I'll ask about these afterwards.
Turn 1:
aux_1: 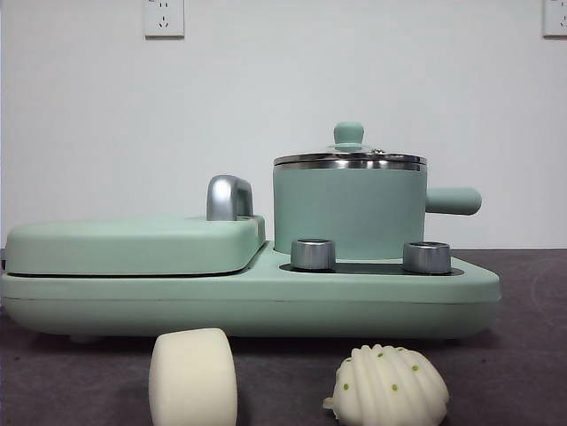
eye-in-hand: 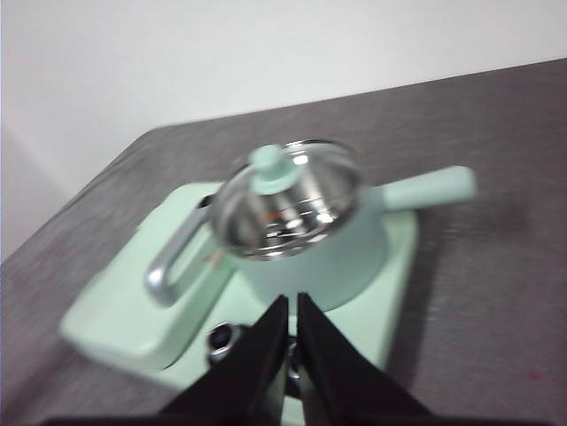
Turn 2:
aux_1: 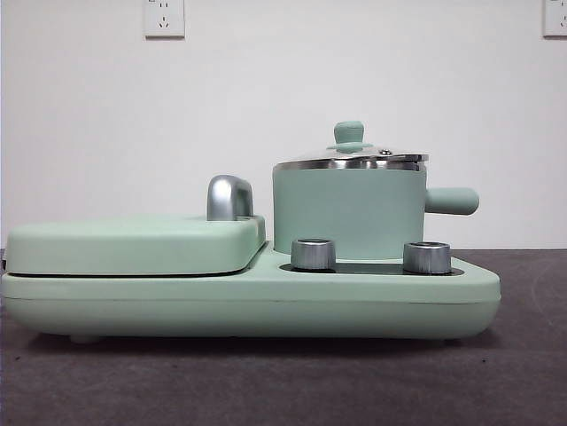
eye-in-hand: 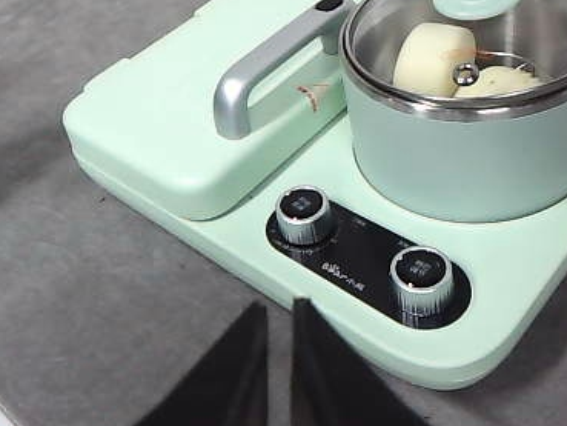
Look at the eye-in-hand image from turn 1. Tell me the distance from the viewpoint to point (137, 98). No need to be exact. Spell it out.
One hundred five centimetres.
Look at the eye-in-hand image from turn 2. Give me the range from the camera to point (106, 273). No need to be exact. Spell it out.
Fifty-one centimetres.
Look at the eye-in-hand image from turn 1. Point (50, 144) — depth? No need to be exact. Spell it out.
One hundred thirty-seven centimetres.
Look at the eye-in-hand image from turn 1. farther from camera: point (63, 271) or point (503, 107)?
Point (63, 271).
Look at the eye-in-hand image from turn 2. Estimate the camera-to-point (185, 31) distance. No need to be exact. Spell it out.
Fifty-six centimetres.
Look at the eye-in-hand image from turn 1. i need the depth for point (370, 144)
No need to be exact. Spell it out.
Sixty-four centimetres.
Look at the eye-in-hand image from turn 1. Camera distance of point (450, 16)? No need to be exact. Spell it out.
Sixty-four centimetres.
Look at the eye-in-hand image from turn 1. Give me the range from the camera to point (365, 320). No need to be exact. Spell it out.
Thirty-four centimetres.
